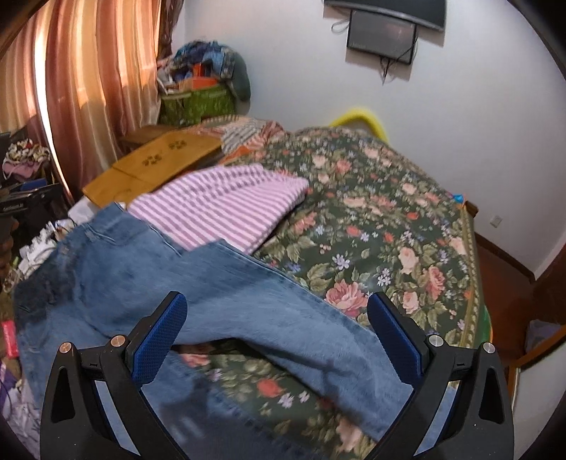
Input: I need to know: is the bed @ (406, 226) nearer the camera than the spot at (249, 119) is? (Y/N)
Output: Y
